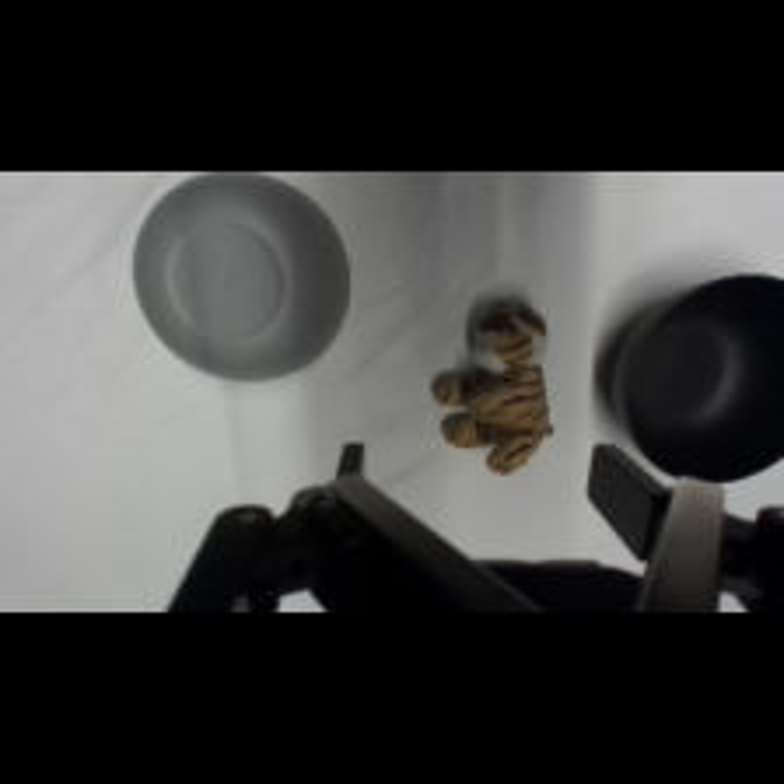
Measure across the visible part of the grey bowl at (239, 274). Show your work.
True size ≈ 15.9 cm
Edge pixels: (134, 278), (348, 278)
Size in pixels = 348 − 134 = 214 px
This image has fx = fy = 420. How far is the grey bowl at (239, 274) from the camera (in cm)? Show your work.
Distance from the camera = focal length × true size ÷ size in pixels = 420 × 15.9 ÷ 214 = 31.2 cm
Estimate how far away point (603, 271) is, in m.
0.384
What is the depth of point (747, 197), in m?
0.377
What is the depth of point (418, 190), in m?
0.358
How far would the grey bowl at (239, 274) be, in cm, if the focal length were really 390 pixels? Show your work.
Distance from the camera = focal length × true size ÷ size in pixels = 390 × 15.9 ÷ 214 = 29.0 cm
